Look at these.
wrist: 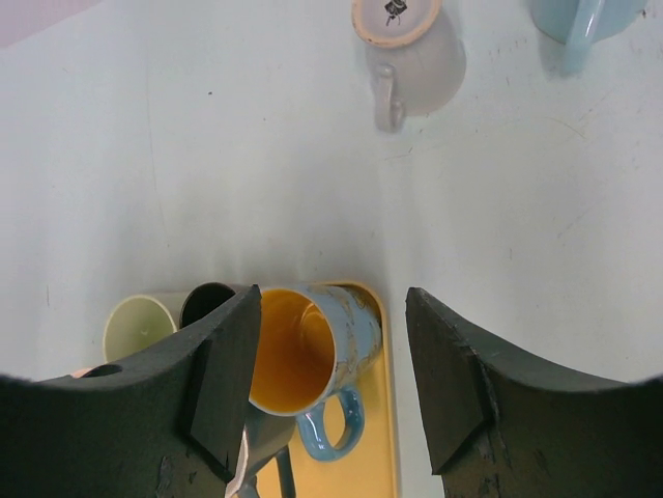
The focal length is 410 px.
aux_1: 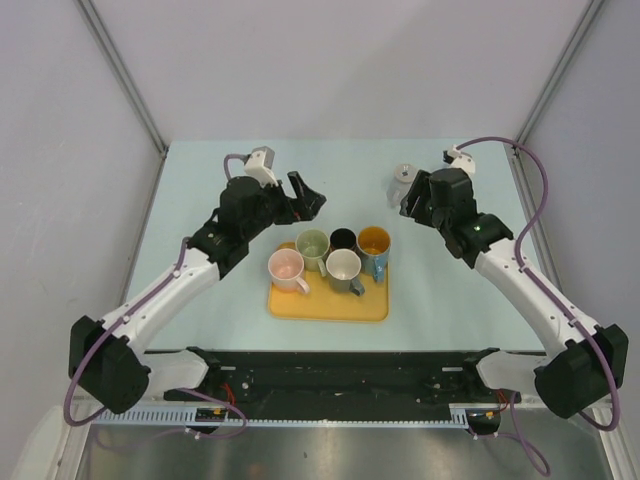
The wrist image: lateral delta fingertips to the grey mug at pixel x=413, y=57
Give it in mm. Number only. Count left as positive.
-60
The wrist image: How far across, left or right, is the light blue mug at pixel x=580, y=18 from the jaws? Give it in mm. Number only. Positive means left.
-169
